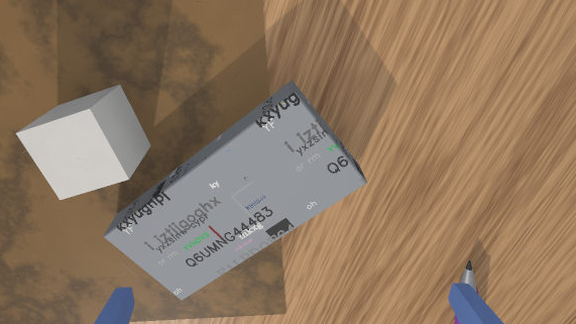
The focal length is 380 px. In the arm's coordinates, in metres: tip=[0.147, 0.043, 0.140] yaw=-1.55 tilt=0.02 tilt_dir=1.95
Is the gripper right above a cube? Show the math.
Cube: pixel (87, 142)
Where the gripper would land: (281, 154)
Gap right in the image ≈ -0.092 m
Gap up in the image ≈ 0.015 m
Image right, in the arm's axes = (cos(yaw), sin(yaw)) = (cos(-1.55), sin(-1.55)) = (0.021, -1.000)
Image up, in the arm's axes = (-sin(yaw), cos(yaw)) = (1.000, 0.021)
Move = gap right × image right + gap up × image up = -0.092 × (0.021, -1.000) + 0.015 × (1.000, 0.021) = (0.013, 0.092) m
New position = tip + move = (0.147, 0.043) + (0.013, 0.092) = (0.160, 0.135) m
Length of the move = √(0.013² + 0.092²) = 0.093 m
Lined up (within 0.02 m)? 0.093 ≥ 0.02, so no
